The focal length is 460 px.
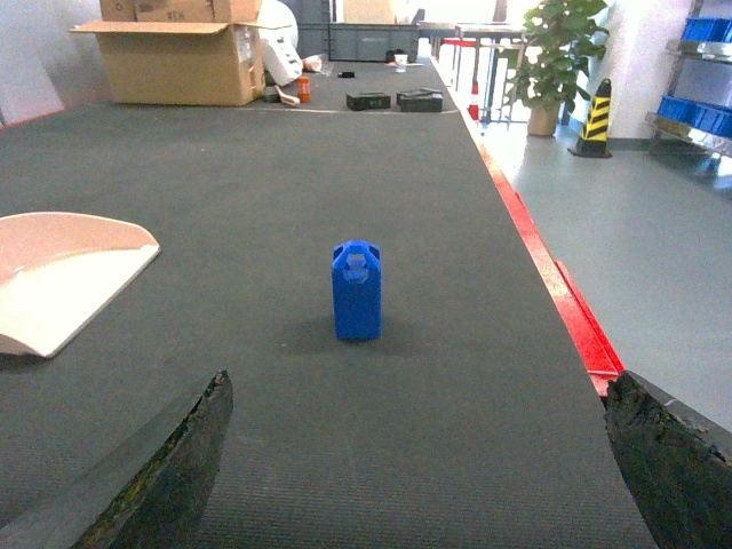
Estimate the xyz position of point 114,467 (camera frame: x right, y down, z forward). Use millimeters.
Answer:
(-40, 28, 69)

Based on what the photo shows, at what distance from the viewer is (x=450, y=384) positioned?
1.311 feet

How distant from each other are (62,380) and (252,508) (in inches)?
8.90

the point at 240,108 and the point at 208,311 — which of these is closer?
the point at 208,311

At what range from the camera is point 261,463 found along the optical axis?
0.33 metres

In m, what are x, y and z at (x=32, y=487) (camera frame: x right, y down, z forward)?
(-0.237, 0.142, 0.314)

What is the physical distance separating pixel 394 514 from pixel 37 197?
0.83m

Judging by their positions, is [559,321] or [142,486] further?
[559,321]

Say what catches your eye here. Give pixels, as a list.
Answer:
- potted plant (551, 52)

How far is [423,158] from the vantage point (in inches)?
39.88

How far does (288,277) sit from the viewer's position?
1.837 feet

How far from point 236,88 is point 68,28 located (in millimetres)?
581

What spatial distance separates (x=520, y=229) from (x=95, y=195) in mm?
730

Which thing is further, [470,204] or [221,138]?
[221,138]

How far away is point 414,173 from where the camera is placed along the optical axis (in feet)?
3.04

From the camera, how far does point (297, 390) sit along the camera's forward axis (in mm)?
391

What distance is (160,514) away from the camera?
0.07 meters

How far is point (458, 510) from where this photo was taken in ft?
0.99
